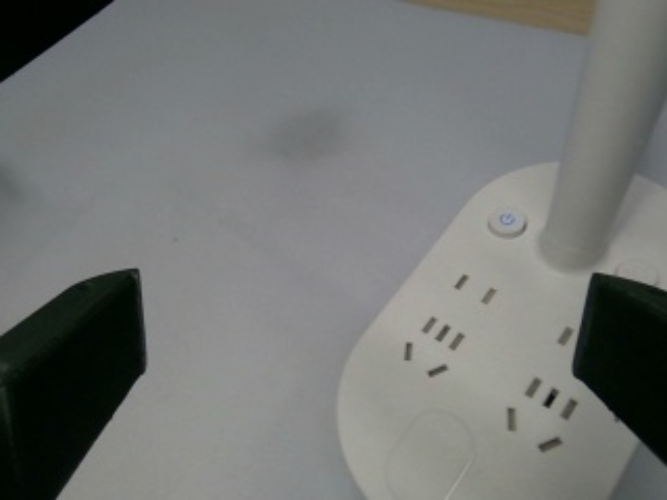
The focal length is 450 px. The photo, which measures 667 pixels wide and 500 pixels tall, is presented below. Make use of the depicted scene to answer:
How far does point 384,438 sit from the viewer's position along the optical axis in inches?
6.51

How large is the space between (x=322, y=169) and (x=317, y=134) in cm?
3.4

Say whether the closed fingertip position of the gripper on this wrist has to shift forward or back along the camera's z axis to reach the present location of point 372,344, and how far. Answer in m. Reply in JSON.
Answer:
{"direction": "forward", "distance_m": 0.074}

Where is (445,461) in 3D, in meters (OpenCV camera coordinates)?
(0.038, 0.072, 0.156)

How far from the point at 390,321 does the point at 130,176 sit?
0.251m

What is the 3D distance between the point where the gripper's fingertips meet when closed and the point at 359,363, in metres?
0.082

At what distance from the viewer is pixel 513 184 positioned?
0.215 m

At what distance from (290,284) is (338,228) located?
1.70 inches

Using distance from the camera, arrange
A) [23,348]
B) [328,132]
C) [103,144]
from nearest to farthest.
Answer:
[23,348] < [328,132] < [103,144]

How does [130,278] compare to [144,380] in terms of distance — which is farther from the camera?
[144,380]

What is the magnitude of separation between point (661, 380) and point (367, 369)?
0.384ft

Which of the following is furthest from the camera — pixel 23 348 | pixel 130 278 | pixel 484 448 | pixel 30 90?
pixel 30 90

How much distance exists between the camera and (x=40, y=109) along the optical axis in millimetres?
444

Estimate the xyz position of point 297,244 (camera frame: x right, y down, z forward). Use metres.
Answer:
(-0.021, -0.003, 0.263)

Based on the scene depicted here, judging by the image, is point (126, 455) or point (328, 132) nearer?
point (126, 455)

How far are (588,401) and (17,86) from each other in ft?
1.959

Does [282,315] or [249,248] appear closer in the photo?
[282,315]

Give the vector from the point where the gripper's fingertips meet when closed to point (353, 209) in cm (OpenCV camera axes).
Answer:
(0.8, -3.0, 15.5)

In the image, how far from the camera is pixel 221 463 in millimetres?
204

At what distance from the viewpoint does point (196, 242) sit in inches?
11.22

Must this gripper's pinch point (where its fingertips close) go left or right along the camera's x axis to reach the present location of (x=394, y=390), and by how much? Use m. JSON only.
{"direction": "right", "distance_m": 0.020}

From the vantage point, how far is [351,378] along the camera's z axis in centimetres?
18.1

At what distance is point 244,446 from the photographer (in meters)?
0.206

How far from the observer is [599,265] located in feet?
0.600

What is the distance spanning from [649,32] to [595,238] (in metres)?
0.081

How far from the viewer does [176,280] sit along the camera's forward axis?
272 mm

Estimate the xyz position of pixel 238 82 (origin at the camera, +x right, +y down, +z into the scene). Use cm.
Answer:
(-7.9, -14.0, 37.4)
